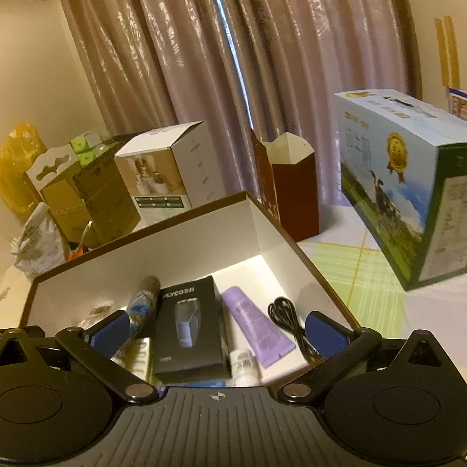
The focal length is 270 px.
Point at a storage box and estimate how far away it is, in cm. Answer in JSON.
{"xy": [169, 171], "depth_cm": 42.1}
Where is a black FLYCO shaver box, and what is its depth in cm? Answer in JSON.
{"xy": [189, 341], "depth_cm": 28.4}
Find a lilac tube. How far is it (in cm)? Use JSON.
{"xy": [269, 344], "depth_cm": 29.3}
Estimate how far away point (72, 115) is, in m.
1.460
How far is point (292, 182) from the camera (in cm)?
35.3
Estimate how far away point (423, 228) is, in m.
0.227
